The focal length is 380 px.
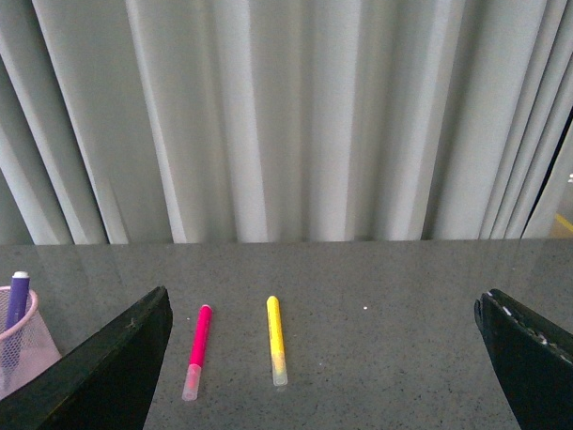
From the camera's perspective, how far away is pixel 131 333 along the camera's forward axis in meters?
0.080

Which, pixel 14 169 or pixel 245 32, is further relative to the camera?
pixel 14 169

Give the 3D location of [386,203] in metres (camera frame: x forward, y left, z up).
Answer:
(0.666, -0.178, 0.021)

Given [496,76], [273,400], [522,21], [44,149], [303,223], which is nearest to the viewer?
[273,400]

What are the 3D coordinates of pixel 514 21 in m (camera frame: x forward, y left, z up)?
(0.470, -0.289, 0.247)

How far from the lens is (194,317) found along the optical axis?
19.75 inches

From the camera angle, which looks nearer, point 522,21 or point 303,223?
point 522,21

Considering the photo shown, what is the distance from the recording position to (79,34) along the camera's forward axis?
0.502m

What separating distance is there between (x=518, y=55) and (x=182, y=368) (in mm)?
574

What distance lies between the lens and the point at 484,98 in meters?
0.530

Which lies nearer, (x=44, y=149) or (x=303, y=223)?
(x=44, y=149)

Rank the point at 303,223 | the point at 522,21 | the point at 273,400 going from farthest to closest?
the point at 303,223
the point at 522,21
the point at 273,400

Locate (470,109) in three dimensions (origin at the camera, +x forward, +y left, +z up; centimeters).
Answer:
(55.3, -27.4, 15.8)

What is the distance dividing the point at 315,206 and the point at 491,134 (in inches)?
11.70

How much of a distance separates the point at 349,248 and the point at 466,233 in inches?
8.28

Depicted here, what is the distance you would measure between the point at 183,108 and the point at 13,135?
0.816 feet

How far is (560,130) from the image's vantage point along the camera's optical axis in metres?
0.542

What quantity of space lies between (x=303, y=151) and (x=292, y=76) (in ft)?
0.409

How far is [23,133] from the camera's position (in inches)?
21.81

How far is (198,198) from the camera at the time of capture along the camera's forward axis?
2.149 feet

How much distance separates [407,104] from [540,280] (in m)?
0.331

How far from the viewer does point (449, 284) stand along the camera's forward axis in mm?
552

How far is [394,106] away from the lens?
58.5 cm
